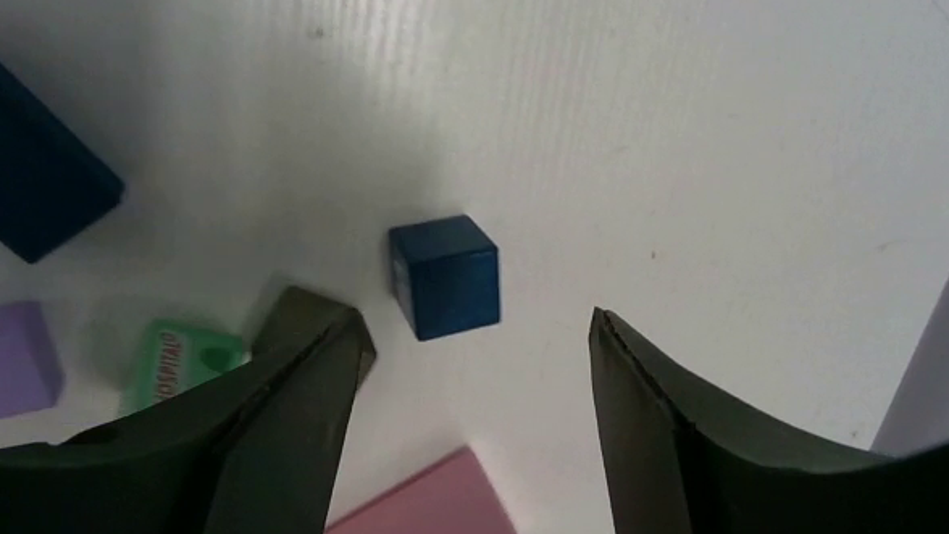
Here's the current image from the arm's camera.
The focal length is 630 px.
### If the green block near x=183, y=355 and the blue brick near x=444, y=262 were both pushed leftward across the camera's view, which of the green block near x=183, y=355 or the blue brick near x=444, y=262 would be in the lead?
The green block.

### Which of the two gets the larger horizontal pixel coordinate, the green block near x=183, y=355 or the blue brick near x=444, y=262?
The blue brick.

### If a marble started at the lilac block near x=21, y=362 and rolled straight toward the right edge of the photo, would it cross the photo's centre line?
Yes.

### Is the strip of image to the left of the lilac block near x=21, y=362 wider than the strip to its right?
No.

